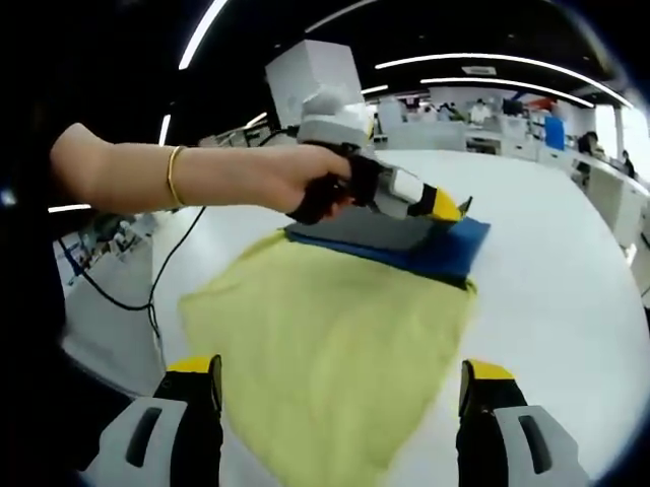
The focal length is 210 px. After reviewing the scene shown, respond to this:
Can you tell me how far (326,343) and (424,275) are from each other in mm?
129

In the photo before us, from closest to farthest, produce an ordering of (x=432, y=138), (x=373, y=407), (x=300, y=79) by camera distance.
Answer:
(x=373, y=407), (x=432, y=138), (x=300, y=79)

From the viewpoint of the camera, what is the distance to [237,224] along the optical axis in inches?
21.19

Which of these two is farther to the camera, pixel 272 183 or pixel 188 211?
pixel 188 211

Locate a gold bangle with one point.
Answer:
(173, 177)

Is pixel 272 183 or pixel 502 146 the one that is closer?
pixel 272 183

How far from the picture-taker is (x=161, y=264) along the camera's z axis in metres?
0.483

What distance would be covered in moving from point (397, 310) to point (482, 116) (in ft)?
20.537

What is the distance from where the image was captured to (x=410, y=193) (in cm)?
16.9

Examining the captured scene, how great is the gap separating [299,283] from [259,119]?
5.976 meters

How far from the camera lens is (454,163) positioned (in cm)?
60.3

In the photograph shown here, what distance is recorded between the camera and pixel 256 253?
36.2cm

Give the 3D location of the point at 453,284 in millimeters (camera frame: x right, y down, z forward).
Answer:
(123, 24, 200)

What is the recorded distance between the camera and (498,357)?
0.120 m

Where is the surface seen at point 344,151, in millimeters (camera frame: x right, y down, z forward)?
(8, -94, 168)

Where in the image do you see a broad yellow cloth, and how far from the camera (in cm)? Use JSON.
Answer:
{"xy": [325, 345], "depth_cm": 18.0}

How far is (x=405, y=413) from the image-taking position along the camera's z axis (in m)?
0.113

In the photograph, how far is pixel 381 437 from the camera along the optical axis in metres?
0.103

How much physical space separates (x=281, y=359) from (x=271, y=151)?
179mm
